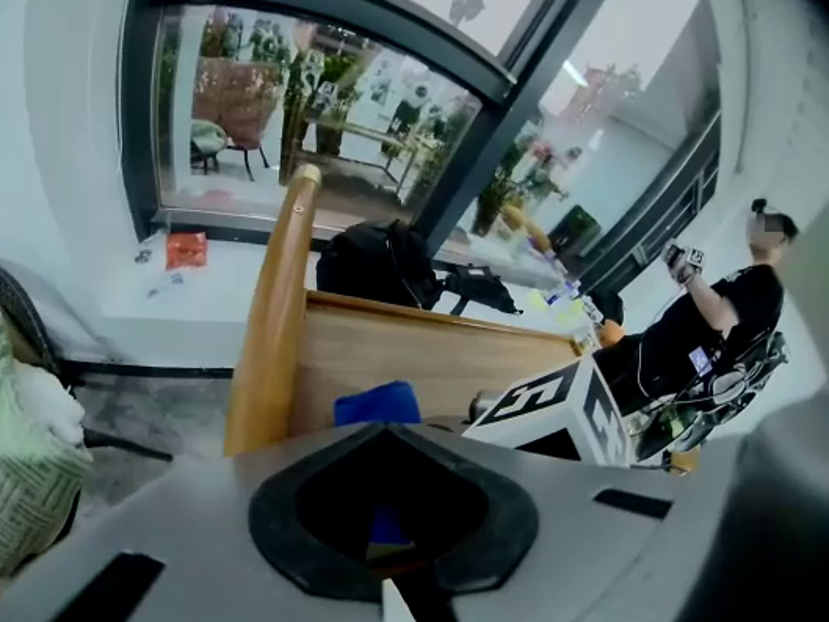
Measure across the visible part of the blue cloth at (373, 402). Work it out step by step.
True size ≈ 6.8 cm
Edges: (333, 404), (415, 401)
Size in pixels = √((415 − 333)² + (404 − 401)²) = 82 px
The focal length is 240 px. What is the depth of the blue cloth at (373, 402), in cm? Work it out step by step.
Distance = focal length × true size ÷ size in pixels = 240 × 6.8 ÷ 82 = 19.9 cm
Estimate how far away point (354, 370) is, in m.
0.257
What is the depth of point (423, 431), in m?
0.097
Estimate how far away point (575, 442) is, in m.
0.066
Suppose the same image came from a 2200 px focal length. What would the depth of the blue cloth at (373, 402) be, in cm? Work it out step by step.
Distance = focal length × true size ÷ size in pixels = 2200 × 6.8 ÷ 82 = 182.4 cm
